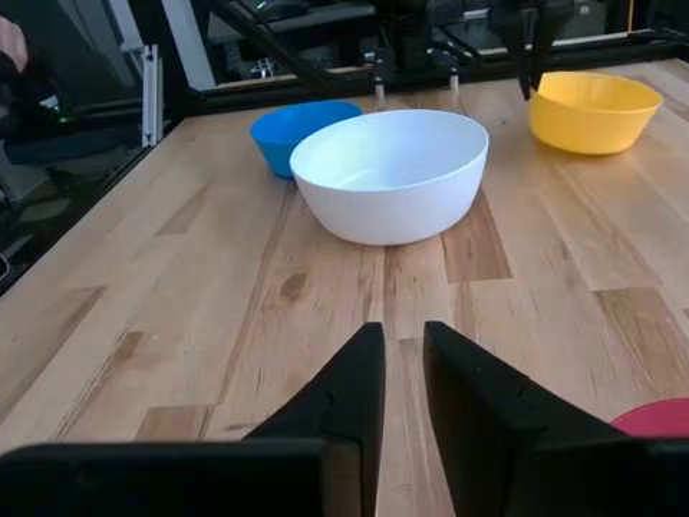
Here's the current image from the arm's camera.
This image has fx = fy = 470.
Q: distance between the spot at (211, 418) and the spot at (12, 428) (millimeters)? approx. 121 mm
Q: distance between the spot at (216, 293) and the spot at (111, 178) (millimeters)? approx. 311 mm
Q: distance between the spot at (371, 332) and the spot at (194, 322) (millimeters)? approx. 251 mm
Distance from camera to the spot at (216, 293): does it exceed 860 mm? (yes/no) no
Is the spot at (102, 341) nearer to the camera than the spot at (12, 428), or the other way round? the spot at (12, 428)
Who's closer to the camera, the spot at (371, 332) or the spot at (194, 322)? the spot at (371, 332)
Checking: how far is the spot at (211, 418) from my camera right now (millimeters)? approx. 254 mm
